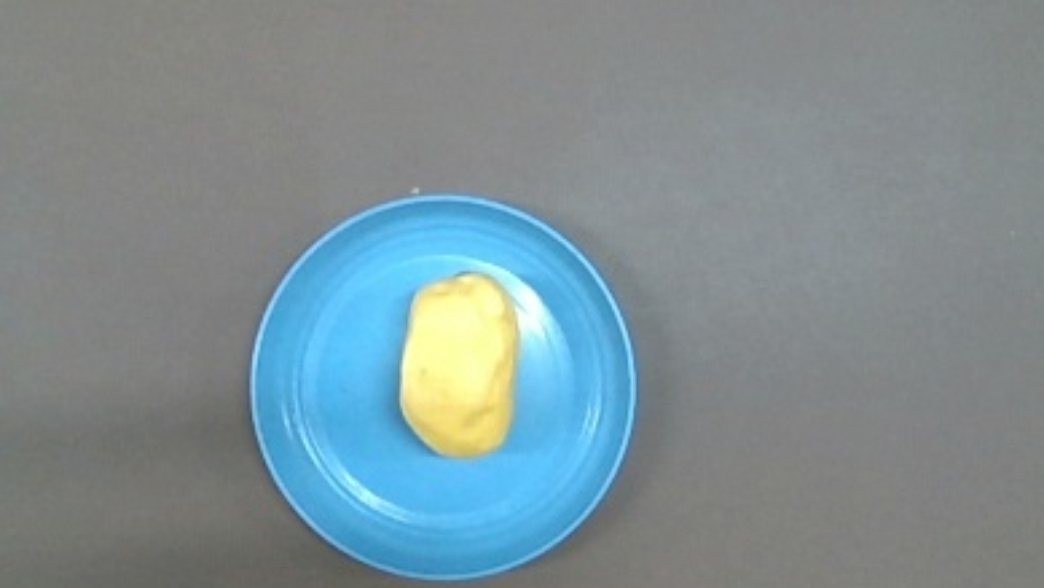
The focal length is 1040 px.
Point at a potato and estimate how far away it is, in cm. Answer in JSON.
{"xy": [460, 366], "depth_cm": 50.1}
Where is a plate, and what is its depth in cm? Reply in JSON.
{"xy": [323, 441], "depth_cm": 54.9}
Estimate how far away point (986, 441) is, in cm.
54.9
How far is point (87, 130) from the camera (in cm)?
55.3
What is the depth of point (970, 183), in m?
0.540
